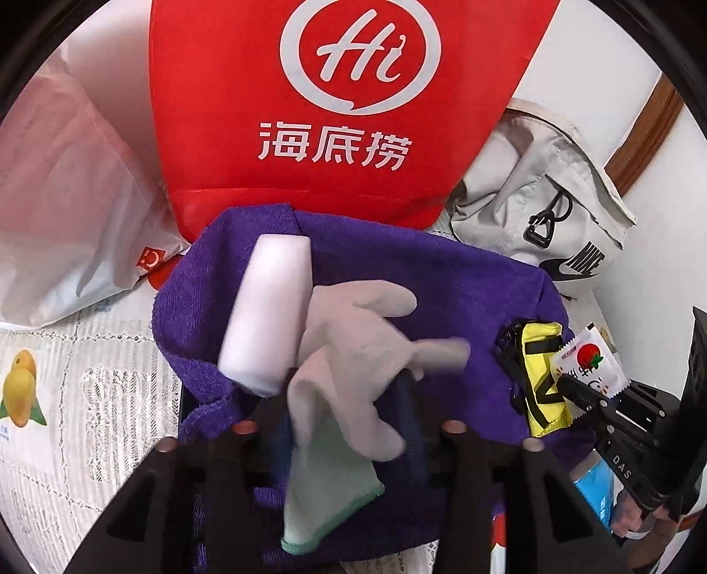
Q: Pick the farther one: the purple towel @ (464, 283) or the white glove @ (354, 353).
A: I think the purple towel.
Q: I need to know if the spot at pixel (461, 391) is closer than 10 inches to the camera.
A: yes
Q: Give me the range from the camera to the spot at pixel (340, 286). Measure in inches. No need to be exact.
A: 6 inches from the camera.
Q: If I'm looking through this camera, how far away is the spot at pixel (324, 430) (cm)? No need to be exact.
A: Roughly 10 centimeters from the viewpoint.
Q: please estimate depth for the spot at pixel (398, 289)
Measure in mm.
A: 156 millimeters from the camera.
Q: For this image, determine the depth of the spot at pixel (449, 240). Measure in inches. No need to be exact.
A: The camera is 9 inches from the spot at pixel (449, 240).
